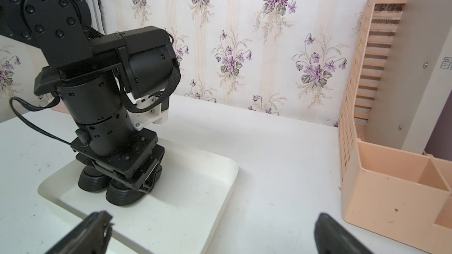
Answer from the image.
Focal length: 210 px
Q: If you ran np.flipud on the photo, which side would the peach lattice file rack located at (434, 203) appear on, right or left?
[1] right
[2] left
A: [1]
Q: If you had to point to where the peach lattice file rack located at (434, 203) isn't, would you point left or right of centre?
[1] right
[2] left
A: [2]
